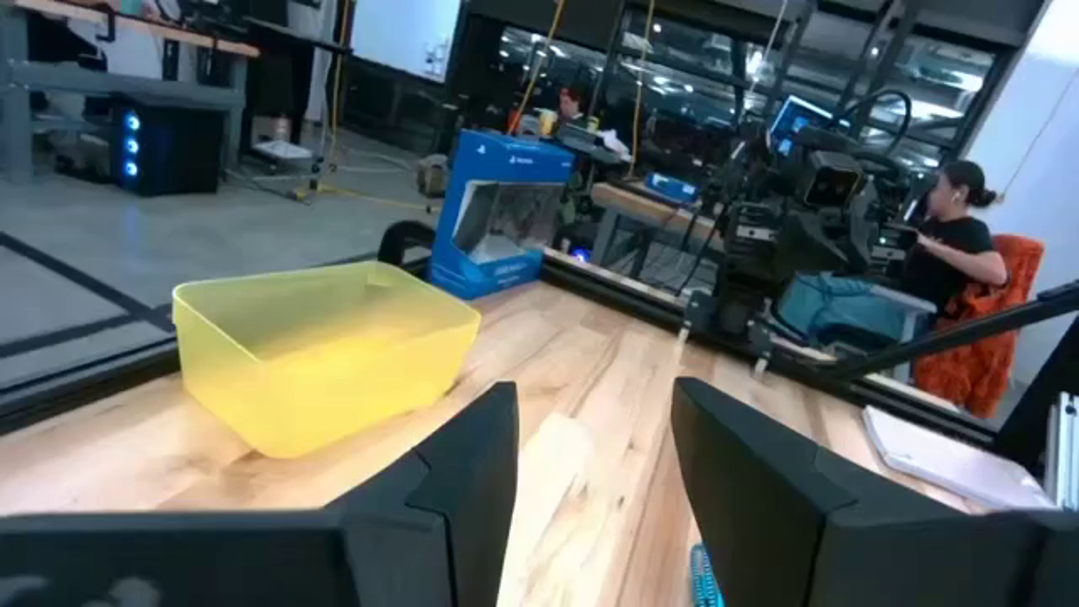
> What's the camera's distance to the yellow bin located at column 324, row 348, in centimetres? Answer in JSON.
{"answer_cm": 43.9}
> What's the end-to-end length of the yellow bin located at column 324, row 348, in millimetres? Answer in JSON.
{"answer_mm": 188}
